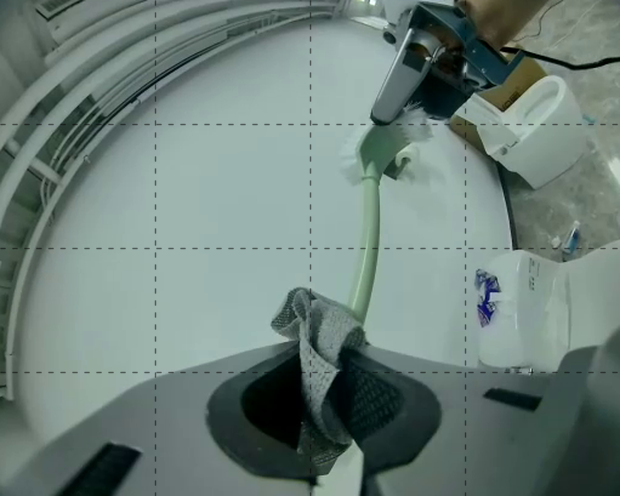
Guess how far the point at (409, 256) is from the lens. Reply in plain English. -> Maybe 63.4 cm.
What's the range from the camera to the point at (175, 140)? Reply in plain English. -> Its depth is about 66.4 cm.
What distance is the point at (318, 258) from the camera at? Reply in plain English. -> I'd estimate 58.6 cm.
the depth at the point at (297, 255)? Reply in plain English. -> 58.0 cm from the camera.
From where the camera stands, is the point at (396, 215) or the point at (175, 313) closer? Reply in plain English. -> The point at (175, 313) is in front.
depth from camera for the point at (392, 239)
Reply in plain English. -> 64.7 cm from the camera.
